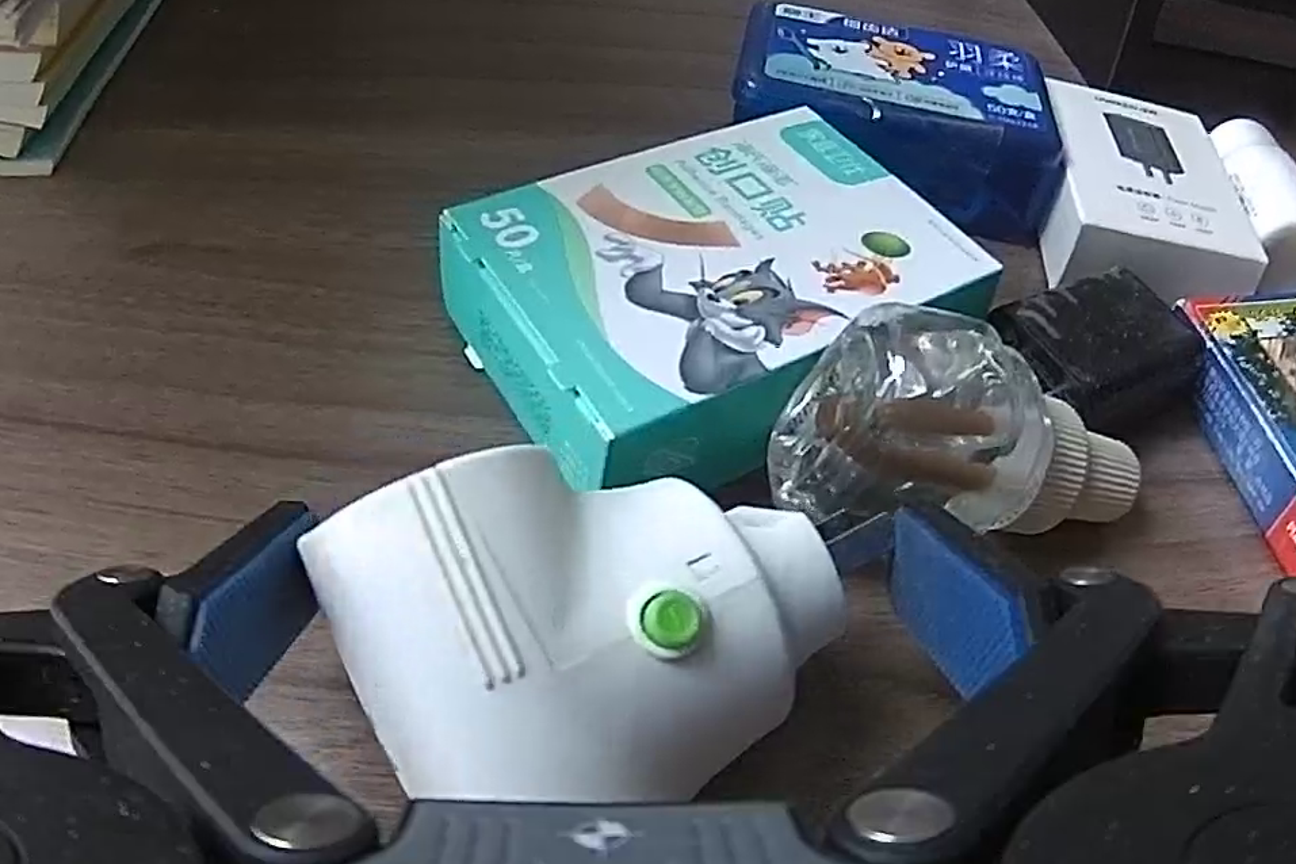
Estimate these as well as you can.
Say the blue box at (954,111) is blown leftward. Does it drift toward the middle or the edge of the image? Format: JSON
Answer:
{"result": "the middle"}
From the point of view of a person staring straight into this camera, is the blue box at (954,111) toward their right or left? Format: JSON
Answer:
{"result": "left"}
